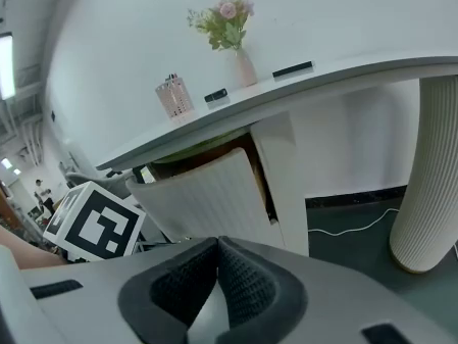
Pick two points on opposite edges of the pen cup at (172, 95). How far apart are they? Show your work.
True span ~ 8.1 cm
Edge pixels: (161, 101), (186, 89)
Span in the image = sqrt((186 - 161)**2 + (101 - 89)**2) = 28 px
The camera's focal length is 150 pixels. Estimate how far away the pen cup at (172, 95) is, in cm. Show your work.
Depth = focal length * true span / span in the image = 150 * 8.1 / 28 = 43.4 cm
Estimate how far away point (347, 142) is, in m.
0.599
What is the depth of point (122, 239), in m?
0.119
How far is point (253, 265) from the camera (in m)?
0.065
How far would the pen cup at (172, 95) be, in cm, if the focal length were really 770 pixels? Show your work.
Depth = focal length * true span / span in the image = 770 * 8.1 / 28 = 222.8 cm
